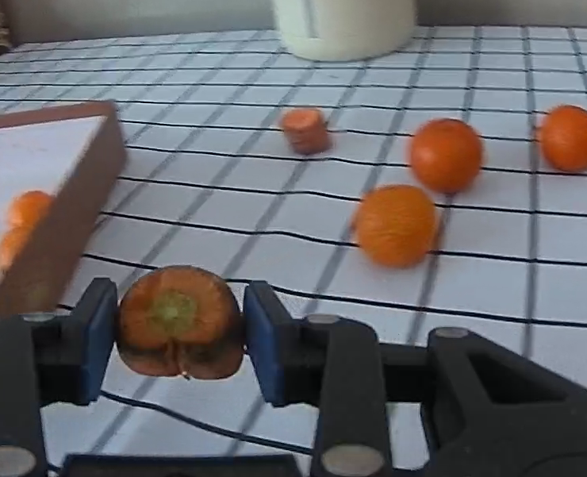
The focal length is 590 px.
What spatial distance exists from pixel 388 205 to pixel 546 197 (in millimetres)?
103

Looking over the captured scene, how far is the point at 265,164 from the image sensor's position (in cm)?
37.1

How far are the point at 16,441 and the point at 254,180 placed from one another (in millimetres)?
303

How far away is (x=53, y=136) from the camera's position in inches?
15.02

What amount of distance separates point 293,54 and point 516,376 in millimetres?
486

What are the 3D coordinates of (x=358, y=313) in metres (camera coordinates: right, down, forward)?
(0.028, 0.032, 0.253)

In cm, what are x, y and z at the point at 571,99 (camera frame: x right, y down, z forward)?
(20.5, -9.1, 38.8)

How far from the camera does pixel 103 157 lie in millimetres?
347

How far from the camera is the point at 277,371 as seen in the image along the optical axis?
0.322 feet

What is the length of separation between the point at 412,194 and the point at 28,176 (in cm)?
27.1

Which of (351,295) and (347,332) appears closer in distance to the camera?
(347,332)

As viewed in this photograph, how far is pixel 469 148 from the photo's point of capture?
0.299 meters

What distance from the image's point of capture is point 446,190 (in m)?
0.308

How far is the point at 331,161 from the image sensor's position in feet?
1.199

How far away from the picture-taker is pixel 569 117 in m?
0.303

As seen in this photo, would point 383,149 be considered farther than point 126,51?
No

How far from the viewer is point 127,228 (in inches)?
12.98

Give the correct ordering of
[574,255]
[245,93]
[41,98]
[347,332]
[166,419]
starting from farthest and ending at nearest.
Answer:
1. [41,98]
2. [245,93]
3. [574,255]
4. [166,419]
5. [347,332]

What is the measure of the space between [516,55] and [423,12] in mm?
152

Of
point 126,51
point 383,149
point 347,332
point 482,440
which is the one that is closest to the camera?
point 482,440

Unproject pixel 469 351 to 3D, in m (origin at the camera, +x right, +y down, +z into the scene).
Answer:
(0.028, 0.018, 0.089)

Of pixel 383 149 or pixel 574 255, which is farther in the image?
pixel 383 149

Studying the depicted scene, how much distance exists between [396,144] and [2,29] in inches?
26.87
